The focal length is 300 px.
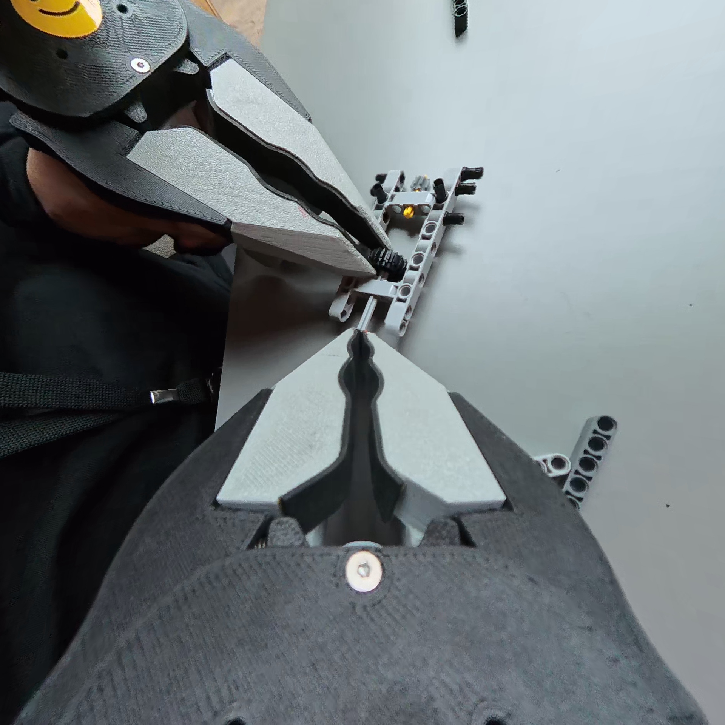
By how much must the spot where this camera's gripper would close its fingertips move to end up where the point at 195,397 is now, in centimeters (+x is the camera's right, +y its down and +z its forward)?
(-10.4, 3.6, 3.7)

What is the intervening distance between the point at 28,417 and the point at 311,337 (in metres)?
0.132

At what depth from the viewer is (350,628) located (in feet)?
0.143

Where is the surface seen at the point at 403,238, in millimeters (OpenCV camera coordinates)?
(21, -65, 160)

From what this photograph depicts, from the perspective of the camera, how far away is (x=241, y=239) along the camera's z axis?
0.416 feet

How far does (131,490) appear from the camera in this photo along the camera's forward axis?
0.542 feet

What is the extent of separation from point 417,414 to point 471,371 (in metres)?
0.059

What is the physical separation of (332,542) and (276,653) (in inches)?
4.21

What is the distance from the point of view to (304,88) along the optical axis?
20.9 cm

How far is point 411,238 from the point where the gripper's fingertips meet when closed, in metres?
0.057

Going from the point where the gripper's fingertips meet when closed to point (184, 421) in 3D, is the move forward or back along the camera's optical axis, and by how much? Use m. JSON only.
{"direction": "forward", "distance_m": 0.034}

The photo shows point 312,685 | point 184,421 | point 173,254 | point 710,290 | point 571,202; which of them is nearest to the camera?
point 312,685

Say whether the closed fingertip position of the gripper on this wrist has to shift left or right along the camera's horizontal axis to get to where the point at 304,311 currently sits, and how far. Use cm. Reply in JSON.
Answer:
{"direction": "left", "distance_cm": 3.2}

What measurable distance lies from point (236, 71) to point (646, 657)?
0.678 ft

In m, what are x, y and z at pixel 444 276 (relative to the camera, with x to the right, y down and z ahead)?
(0.040, -0.042, 0.149)

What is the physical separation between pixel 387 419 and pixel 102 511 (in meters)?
0.170

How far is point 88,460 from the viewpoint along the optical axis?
15.3cm

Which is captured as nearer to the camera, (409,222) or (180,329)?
(409,222)

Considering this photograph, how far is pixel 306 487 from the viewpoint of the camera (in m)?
0.067

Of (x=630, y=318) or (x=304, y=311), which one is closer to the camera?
(x=630, y=318)

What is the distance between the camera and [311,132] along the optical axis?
0.134 metres

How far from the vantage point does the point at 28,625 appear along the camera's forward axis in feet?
0.450

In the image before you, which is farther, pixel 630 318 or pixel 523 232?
pixel 523 232

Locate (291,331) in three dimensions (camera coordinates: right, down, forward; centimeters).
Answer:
(-4.0, -1.8, 17.1)

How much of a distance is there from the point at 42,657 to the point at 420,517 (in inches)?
7.82

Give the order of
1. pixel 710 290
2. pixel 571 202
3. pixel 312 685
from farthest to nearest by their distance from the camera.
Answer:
pixel 571 202 > pixel 710 290 > pixel 312 685

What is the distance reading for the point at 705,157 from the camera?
0.123 meters
